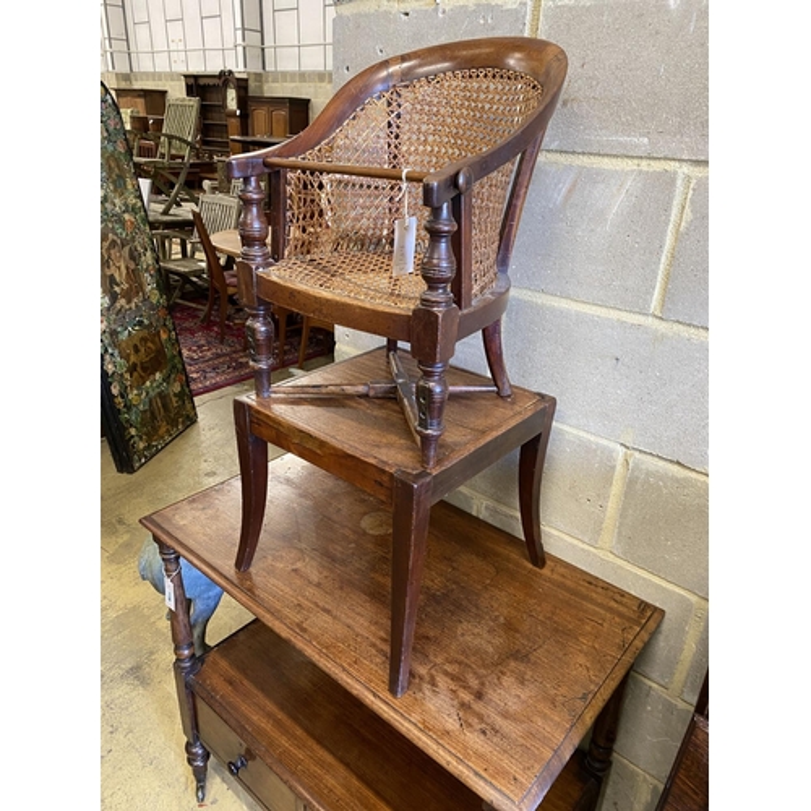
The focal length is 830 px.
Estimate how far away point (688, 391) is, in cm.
107.1
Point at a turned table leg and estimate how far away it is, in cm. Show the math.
Position in the image: (185, 665)
Opposite edges: (166, 545), (201, 802)
Span in pixels = √((201 - 166)² + (802 - 545)²) = 259 px
Real span ≈ 41.1 cm
Depth = focal length · real span / span in pixels = 830 · 41.1 / 259 = 131.7 cm
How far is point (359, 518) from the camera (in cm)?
129.0
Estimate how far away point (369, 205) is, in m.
1.21
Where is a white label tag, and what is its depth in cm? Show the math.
Position in the image: (404, 245)
Opposite edges: (401, 274), (407, 218)
Span in pixels = √((407 - 401)² + (274 - 218)²) = 56 px
Real span ≈ 6.6 cm
Depth = focal length · real span / span in pixels = 830 · 6.6 / 56 = 97.8 cm
